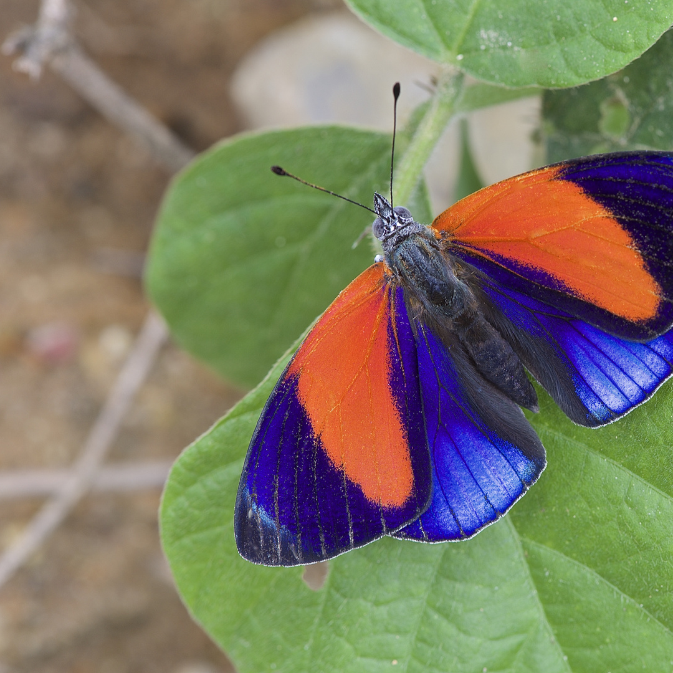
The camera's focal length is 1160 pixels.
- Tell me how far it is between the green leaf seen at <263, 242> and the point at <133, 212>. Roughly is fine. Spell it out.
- Two inches
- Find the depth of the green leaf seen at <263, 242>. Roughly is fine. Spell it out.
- Five inches
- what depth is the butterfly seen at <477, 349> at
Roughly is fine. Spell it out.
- Four inches
